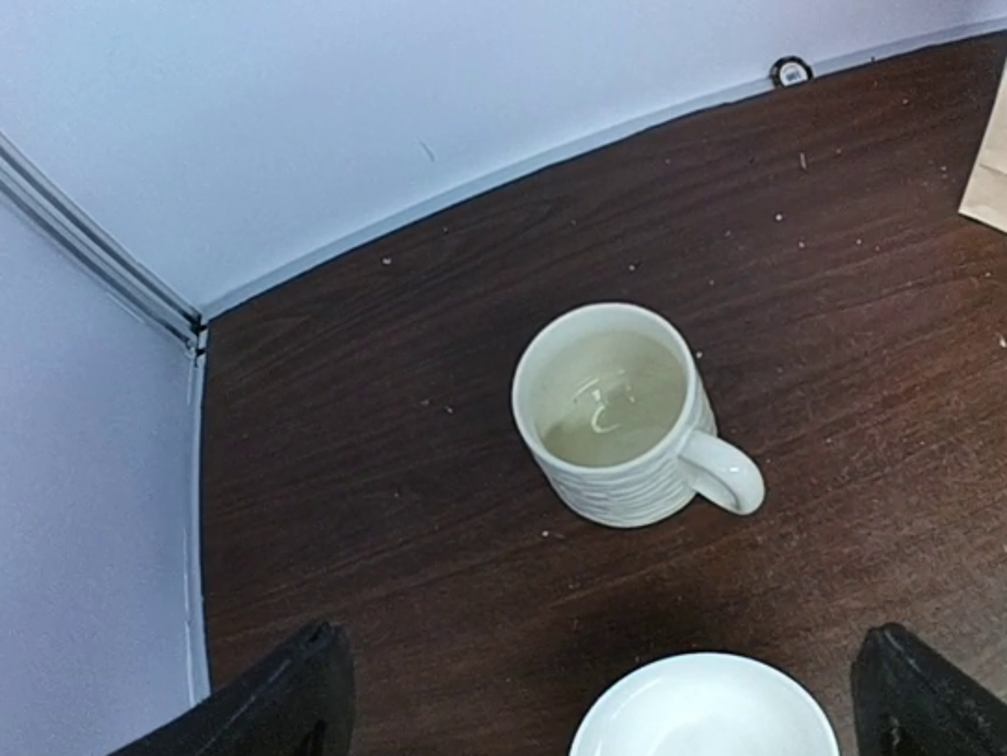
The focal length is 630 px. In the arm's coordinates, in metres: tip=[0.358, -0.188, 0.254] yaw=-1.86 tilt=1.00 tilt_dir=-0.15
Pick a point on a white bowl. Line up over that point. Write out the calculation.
White bowl: at (703, 725)
Going straight down, the gripper lands at: (692, 684)
Error right in the image ≈ 0.002 m
Error up in the image ≈ -0.021 m
Image right, in the arm's axes = (cos(yaw), sin(yaw)) = (cos(-1.86), sin(-1.86)) = (-0.285, -0.958)
Image up, in the arm's axes = (-sin(yaw), cos(yaw)) = (0.958, -0.285)
Move = error right · image right + error up · image up = 0.002 · (-0.285, -0.958) + (-0.021) · (0.958, -0.285) = (-0.021, 0.004) m
Target = tip + move = (0.358, -0.188) + (-0.021, 0.004) = (0.337, -0.184) m
Distance to move = √((-0.021)² + 0.004²) = 0.021 m
Lined up already (within 0.02 m)? 0.021 ≥ 0.02, so no
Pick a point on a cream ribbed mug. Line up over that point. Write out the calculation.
Cream ribbed mug: at (610, 418)
Going straight down, the gripper lands at: (692, 684)
Error right in the image ≈ -0.043 m
Error up in the image ≈ 0.152 m
Image right, in the arm's axes = (cos(yaw), sin(yaw)) = (cos(-1.86), sin(-1.86)) = (-0.285, -0.958)
Image up, in the arm's axes = (-sin(yaw), cos(yaw)) = (0.958, -0.285)
Move = error right · image right + error up · image up = -0.043 · (-0.285, -0.958) + 0.152 · (0.958, -0.285) = (0.158, -0.002) m
Target = tip + move = (0.358, -0.188) + (0.158, -0.002) = (0.516, -0.190) m
Distance to move = √(0.158² + (-0.002)²) = 0.158 m
Lined up already (within 0.02 m)? 0.158 ≥ 0.02, so no
